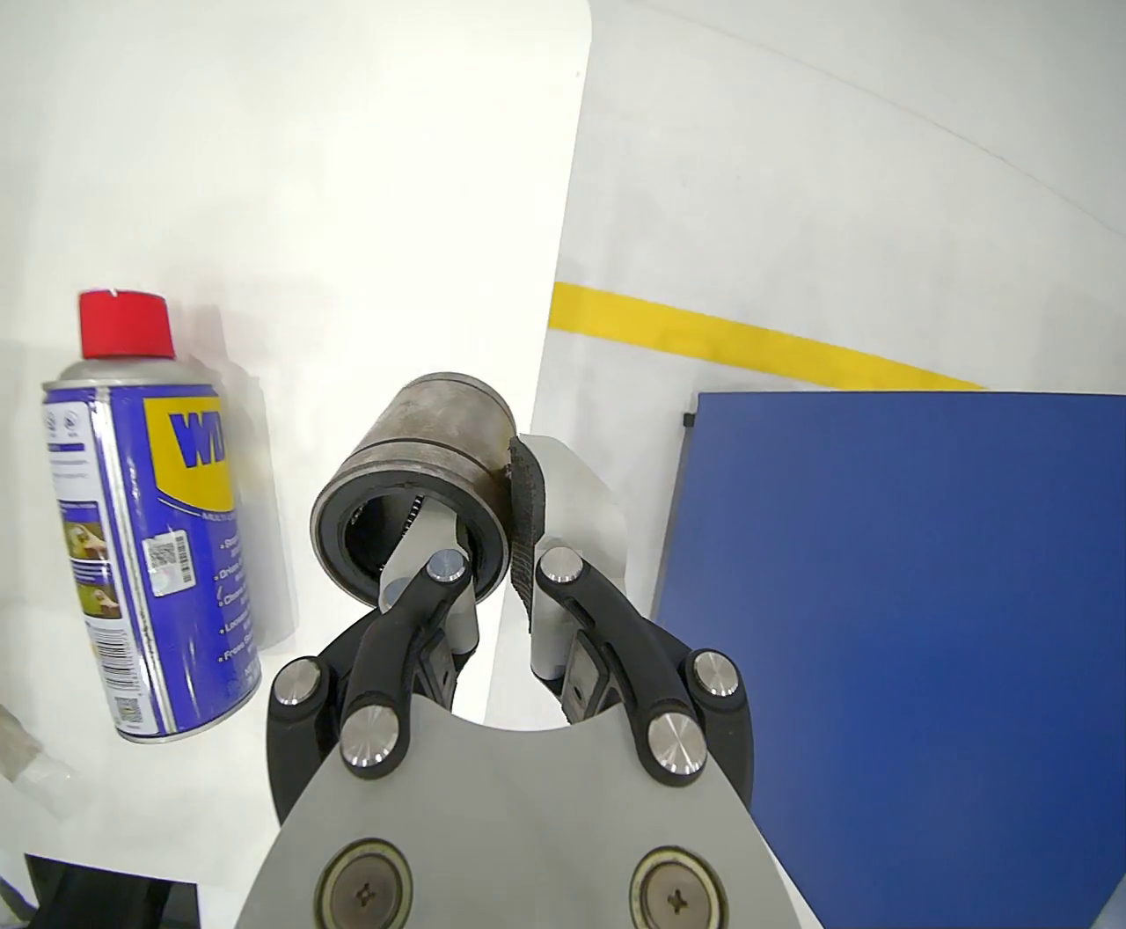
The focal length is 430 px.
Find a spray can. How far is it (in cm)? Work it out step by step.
Pixel: (149, 544)
Edges: (112, 290), (182, 735)
Size in the image = √((182 - 112)² + (735 - 290)²) = 450 px
Real size ≈ 18.6 cm
Depth = focal length · real size / size in the image = 430 · 18.6 / 450 = 17.8 cm
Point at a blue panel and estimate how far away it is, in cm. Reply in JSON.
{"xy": [881, 617], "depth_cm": 45.9}
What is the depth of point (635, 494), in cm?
98.6
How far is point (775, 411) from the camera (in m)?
0.68
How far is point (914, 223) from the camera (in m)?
0.97
